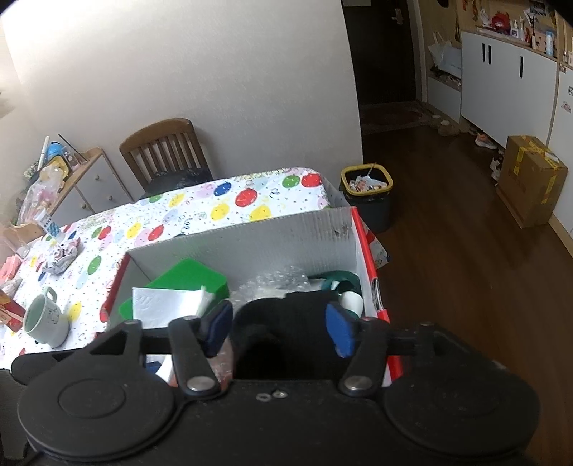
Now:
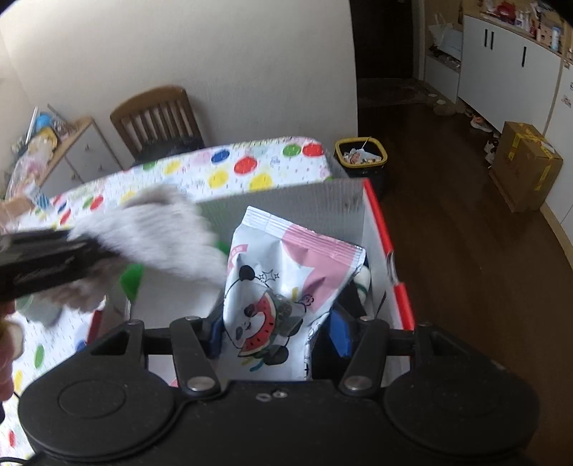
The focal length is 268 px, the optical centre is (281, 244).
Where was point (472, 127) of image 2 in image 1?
[477, 145]
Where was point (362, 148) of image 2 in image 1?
[367, 175]
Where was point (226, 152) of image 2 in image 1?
[228, 185]
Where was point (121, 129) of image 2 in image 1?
[131, 160]
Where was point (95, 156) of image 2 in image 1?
[105, 186]
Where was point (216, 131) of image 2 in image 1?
[223, 163]
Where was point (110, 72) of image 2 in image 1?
[118, 104]
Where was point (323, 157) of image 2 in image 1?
[321, 186]
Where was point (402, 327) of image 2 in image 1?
hidden
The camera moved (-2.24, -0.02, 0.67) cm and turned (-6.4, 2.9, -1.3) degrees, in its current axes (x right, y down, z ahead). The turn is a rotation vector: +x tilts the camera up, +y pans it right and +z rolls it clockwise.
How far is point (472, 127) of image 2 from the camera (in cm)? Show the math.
Same point in image 1: (477, 145)
Lens distortion: too large to triangulate
Depth ≈ 164.7 cm
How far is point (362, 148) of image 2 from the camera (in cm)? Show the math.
Same point in image 1: (367, 175)
Lens distortion: too large to triangulate
Depth ≈ 120.5 cm
